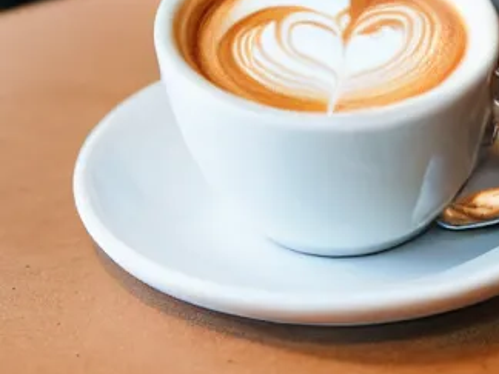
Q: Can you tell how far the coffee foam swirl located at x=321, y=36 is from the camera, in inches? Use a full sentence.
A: The distance between the lens and the coffee foam swirl located at x=321, y=36 is 18.7 inches.
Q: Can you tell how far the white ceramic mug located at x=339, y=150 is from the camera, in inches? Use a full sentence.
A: The distance between the lens and the white ceramic mug located at x=339, y=150 is 16.9 inches.
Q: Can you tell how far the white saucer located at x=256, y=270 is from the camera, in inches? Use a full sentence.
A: The distance between the lens and the white saucer located at x=256, y=270 is 17.6 inches.
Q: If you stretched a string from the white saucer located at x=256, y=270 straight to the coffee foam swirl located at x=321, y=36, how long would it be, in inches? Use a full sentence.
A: The direct distance between the white saucer located at x=256, y=270 and the coffee foam swirl located at x=321, y=36 works out to 2.9 inches.
